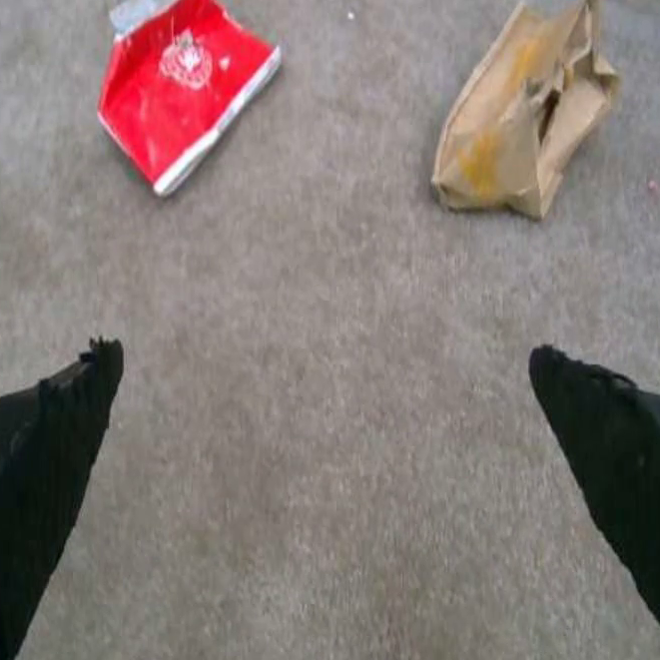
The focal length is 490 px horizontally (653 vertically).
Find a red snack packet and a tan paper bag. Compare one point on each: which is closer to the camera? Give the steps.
Red snack packet: at (185, 87), depth ≈ 37.7 cm
Tan paper bag: at (523, 126), depth ≈ 33.7 cm
Comparison: 33.7 < 37.7
Closer: tan paper bag
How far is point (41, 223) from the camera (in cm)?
35.6
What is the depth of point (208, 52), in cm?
39.9
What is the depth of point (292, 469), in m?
0.289
